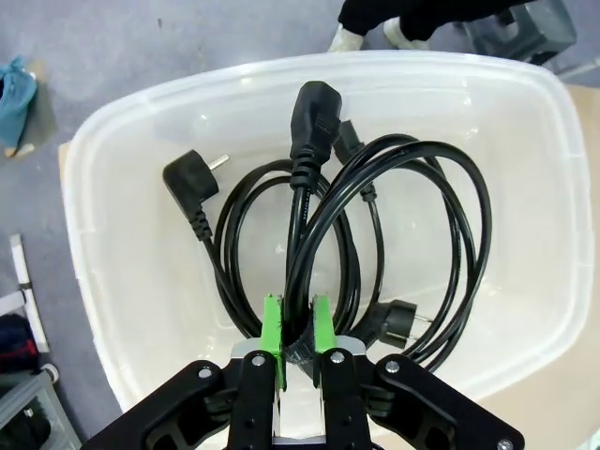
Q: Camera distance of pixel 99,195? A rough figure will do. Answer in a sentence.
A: Pixel 99,195 is at a depth of 17 centimeters.
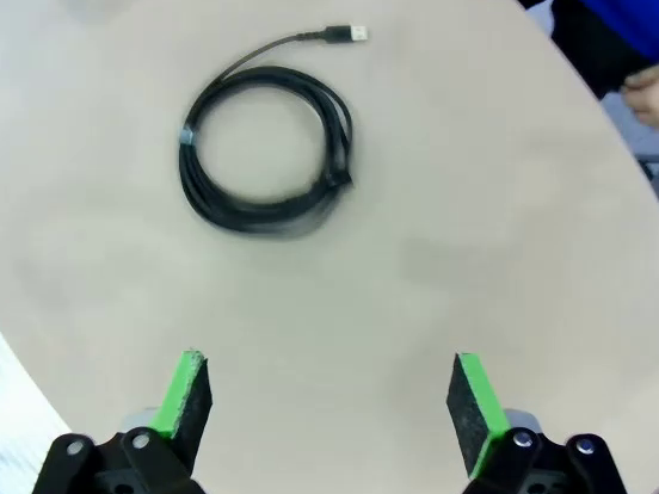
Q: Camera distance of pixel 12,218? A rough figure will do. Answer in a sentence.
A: Pixel 12,218 is at a depth of 35 centimeters.
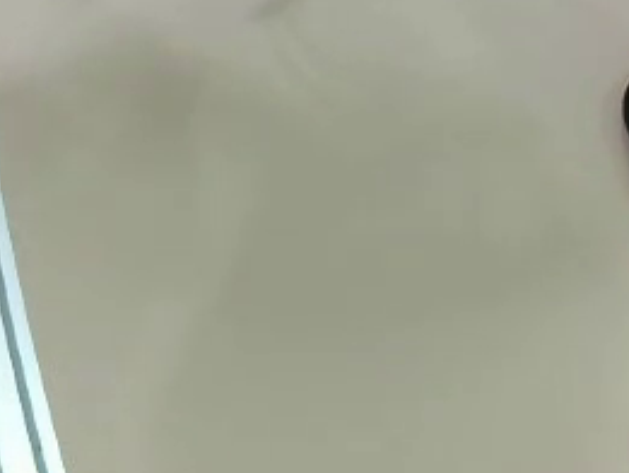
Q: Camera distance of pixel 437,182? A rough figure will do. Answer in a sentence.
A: Pixel 437,182 is at a depth of 46 centimeters.
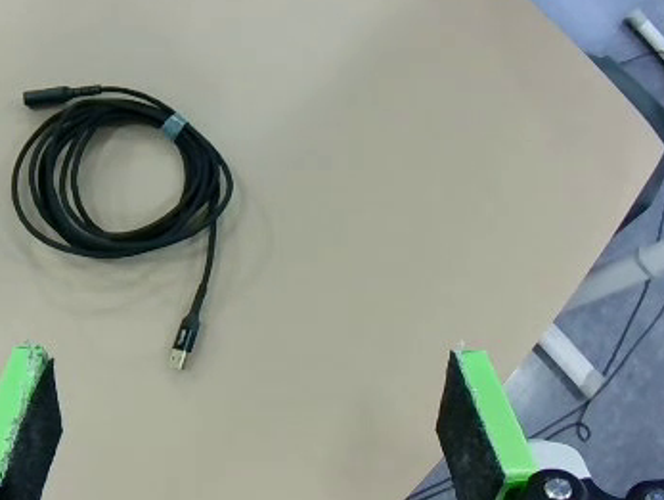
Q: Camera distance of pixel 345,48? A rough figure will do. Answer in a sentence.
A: Pixel 345,48 is at a depth of 54 centimeters.
